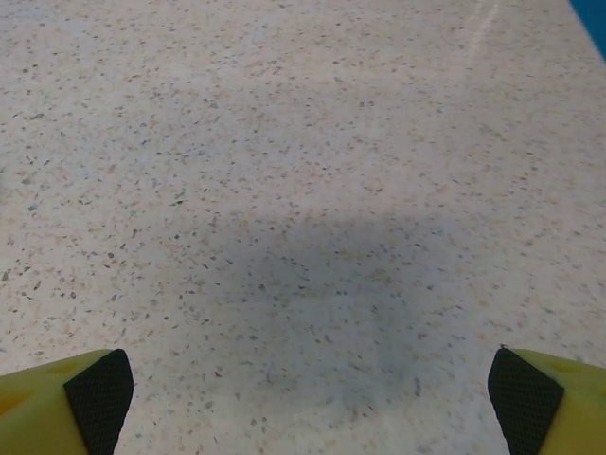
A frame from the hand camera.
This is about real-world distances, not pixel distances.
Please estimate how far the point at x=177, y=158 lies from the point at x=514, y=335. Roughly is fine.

205 millimetres

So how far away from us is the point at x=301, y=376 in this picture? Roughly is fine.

171 millimetres

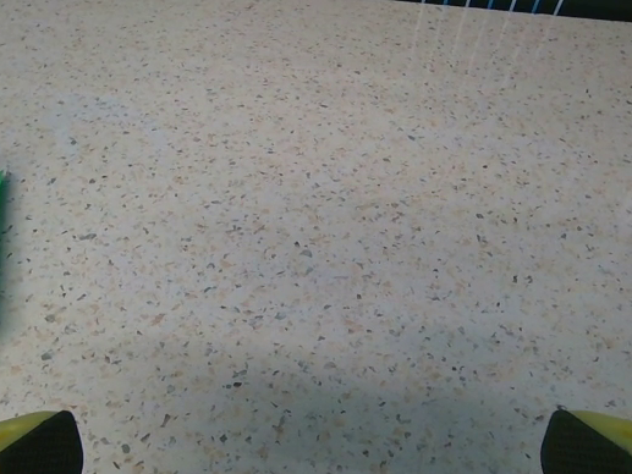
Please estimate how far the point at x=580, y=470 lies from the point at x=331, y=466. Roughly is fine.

95 millimetres

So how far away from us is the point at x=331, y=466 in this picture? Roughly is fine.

159 millimetres

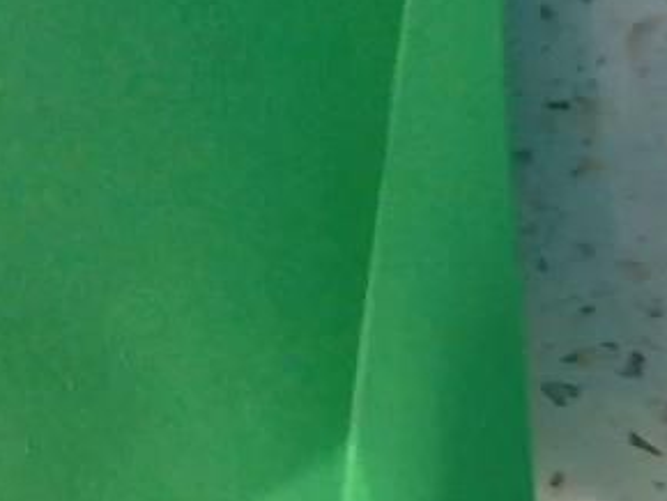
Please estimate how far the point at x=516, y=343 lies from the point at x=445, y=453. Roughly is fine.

15 millimetres

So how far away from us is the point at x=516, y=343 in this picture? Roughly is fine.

92 millimetres

